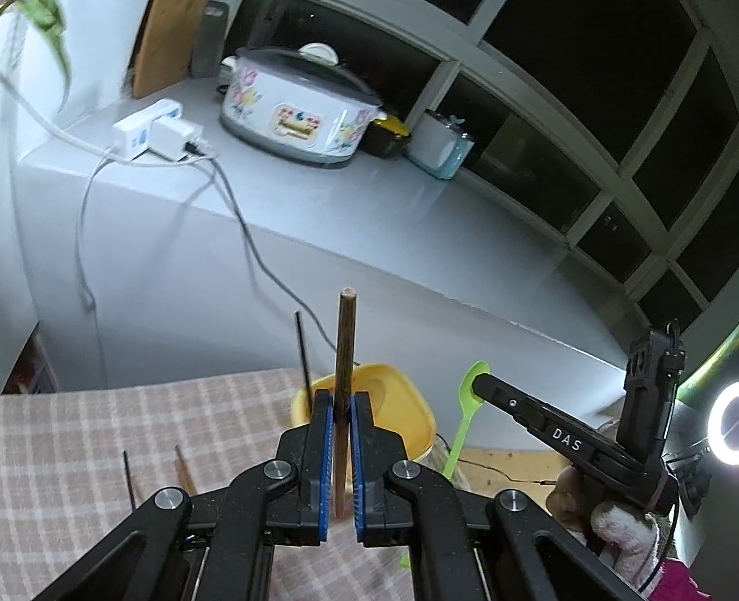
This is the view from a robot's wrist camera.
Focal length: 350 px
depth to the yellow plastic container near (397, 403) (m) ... 0.381
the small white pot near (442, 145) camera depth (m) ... 0.823
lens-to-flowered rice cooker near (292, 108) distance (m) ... 0.440
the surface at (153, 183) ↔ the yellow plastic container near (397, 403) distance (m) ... 0.375
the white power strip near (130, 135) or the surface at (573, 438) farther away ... white power strip near (130, 135)
